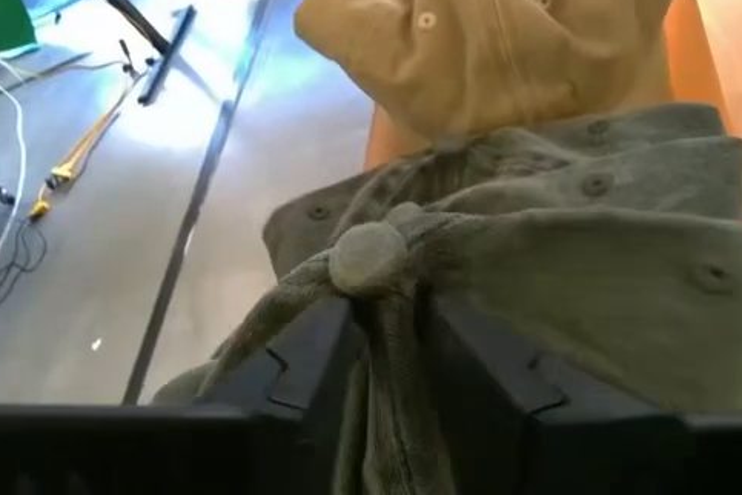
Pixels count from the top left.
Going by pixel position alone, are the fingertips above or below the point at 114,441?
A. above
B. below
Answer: A
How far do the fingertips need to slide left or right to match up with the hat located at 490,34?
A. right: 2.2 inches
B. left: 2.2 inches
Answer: A
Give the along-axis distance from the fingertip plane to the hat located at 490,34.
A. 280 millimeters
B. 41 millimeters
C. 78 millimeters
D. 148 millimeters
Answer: D
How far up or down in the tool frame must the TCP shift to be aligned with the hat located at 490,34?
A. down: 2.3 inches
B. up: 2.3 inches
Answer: B
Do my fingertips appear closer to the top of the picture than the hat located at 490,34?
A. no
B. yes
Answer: A
